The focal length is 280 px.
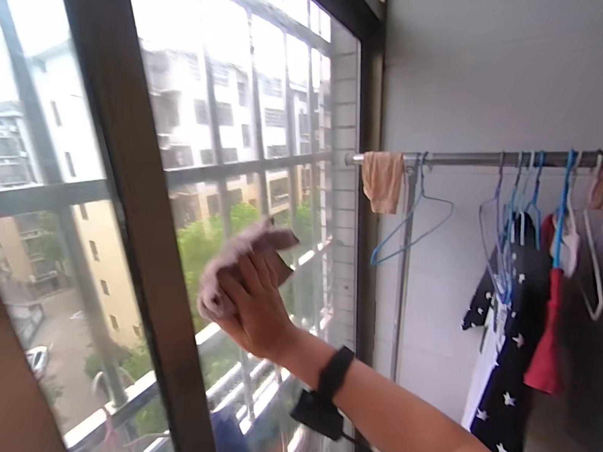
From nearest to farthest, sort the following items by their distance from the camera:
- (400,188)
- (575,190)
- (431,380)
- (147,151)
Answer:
(147,151) < (575,190) < (400,188) < (431,380)

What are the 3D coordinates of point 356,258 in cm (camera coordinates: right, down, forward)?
(18.1, 10.8, 90.7)

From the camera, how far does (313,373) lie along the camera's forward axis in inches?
13.91

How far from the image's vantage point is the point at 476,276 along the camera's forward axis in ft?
2.458

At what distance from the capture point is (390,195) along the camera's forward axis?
64.7cm

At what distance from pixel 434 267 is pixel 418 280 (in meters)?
0.084

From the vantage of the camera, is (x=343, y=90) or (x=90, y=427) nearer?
(x=90, y=427)

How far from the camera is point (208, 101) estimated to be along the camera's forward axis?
0.457 meters

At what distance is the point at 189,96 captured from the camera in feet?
1.425

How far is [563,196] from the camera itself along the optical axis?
0.475m

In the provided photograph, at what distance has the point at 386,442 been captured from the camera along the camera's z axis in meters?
0.323

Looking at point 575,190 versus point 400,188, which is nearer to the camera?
point 575,190

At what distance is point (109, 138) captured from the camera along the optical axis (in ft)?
0.653

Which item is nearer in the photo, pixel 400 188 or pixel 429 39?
pixel 400 188

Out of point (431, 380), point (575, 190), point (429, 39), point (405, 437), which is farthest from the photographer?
point (431, 380)

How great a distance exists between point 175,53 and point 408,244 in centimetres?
58.8

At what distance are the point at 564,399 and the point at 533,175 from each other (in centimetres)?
43.9

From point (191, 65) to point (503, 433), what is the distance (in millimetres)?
730

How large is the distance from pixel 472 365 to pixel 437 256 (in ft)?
1.074

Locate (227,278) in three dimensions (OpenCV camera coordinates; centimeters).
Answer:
(-9.2, 6.5, 34.1)

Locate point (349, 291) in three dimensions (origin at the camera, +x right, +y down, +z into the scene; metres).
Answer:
(0.176, 0.238, 1.007)

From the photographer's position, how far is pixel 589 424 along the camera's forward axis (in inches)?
18.55

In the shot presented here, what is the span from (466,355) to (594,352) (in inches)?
15.17
